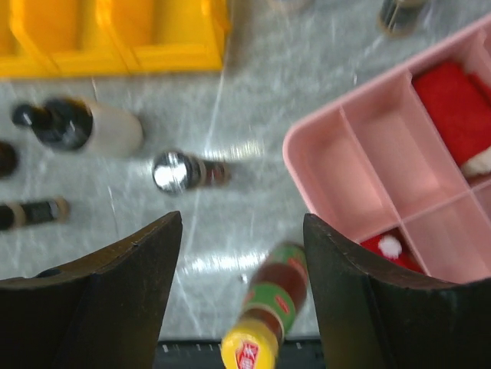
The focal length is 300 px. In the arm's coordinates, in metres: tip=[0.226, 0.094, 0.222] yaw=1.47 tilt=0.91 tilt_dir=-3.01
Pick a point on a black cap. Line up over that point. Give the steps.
Black cap: pixel (29, 115)
Going straight down, the gripper lands at: (300, 198)
Offset right in the image ≈ -0.222 m
Offset up in the image ≈ 0.078 m
Image right, in the arm's axes = (cos(yaw), sin(yaw)) = (cos(1.47), sin(1.47)) = (0.101, 0.995)
Image up, in the arm's axes = (-sin(yaw), cos(yaw)) = (-0.995, 0.101)
Move = offset right × image right + offset up × image up = -0.222 × (0.101, 0.995) + 0.078 × (-0.995, 0.101) = (-0.100, -0.213) m
Target = tip + move = (0.226, 0.094) + (-0.100, -0.213) = (0.126, -0.119) m
Distance to move = √((-0.100)² + (-0.213)²) = 0.235 m
Lined up before the move (within 0.02 m)? 0.235 ≥ 0.02, so no
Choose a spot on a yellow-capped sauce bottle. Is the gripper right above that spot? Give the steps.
Yellow-capped sauce bottle: pixel (277, 294)
Going straight down, the gripper lands at: (300, 198)
Offset right in the image ≈ 0.003 m
Offset up in the image ≈ -0.061 m
Image right, in the arm's axes = (cos(yaw), sin(yaw)) = (cos(1.47), sin(1.47)) = (0.101, 0.995)
Image up, in the arm's axes = (-sin(yaw), cos(yaw)) = (-0.995, 0.101)
Move = offset right × image right + offset up × image up = 0.003 × (0.101, 0.995) + (-0.061) × (-0.995, 0.101) = (0.061, -0.003) m
Target = tip + move = (0.226, 0.094) + (0.061, -0.003) = (0.287, 0.091) m
Distance to move = √(0.061² + (-0.003)²) = 0.061 m
Lined up (within 0.02 m)? 0.061 ≥ 0.02, so no
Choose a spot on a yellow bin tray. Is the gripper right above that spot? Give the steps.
Yellow bin tray: pixel (50, 38)
Going straight down, the gripper lands at: (300, 198)
Offset right in the image ≈ -0.310 m
Offset up in the image ≈ 0.202 m
Image right, in the arm's axes = (cos(yaw), sin(yaw)) = (cos(1.47), sin(1.47)) = (0.101, 0.995)
Image up, in the arm's axes = (-sin(yaw), cos(yaw)) = (-0.995, 0.101)
Move = offset right × image right + offset up × image up = -0.310 × (0.101, 0.995) + 0.202 × (-0.995, 0.101) = (-0.232, -0.288) m
Target = tip + move = (0.226, 0.094) + (-0.232, -0.288) = (-0.006, -0.194) m
Distance to move = √((-0.232)² + (-0.288)²) = 0.370 m
Lined up (within 0.02 m)? 0.370 ≥ 0.02, so no
